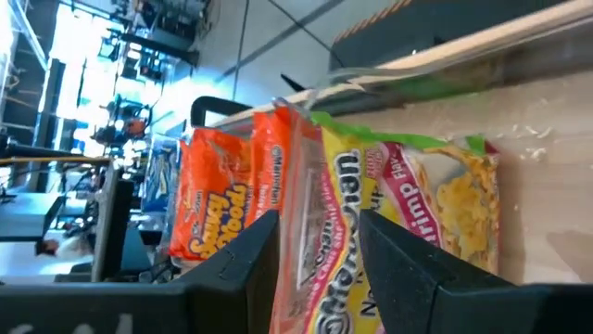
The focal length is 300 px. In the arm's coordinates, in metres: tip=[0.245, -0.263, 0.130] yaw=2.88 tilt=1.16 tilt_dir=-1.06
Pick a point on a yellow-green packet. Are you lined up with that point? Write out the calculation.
Yellow-green packet: at (407, 213)
Where the gripper would land if it went straight down: (505, 243)
Offset right in the picture ~ -0.008 m
Offset up in the picture ~ 0.010 m
Picture right, in the arm's axes = (cos(yaw), sin(yaw)) = (cos(2.88), sin(2.88)) = (-0.966, 0.259)
Picture up, in the arm's axes = (-sin(yaw), cos(yaw)) = (-0.259, -0.966)
Move = offset right * picture right + offset up * picture up = -0.008 * (-0.966, 0.259) + 0.010 * (-0.259, -0.966) = (0.005, -0.012) m
Goal = tip + move = (0.245, -0.263) + (0.005, -0.012) = (0.250, -0.275) m
Distance to move = sqrt(0.005**2 + (-0.012)**2) = 0.013 m
Lined up (within 0.02 m)? 0.013 < 0.02, so yes
